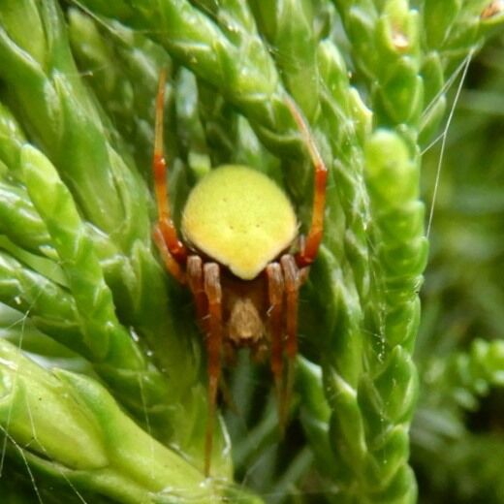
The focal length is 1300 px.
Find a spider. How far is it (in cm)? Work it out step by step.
Pixel: (239, 260)
Edge pixels: (164, 71), (280, 425)
Size in pixels = sqrt((280 - 164)**2 + (425 - 71)**2) = 373 px
Actual size ~ 1.3 cm
Depth = focal length * actual size / size in pixels = 1300 * 1.3 / 373 = 4.5 cm
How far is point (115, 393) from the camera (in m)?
0.042
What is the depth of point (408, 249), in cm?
3.8
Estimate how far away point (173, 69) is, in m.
0.046
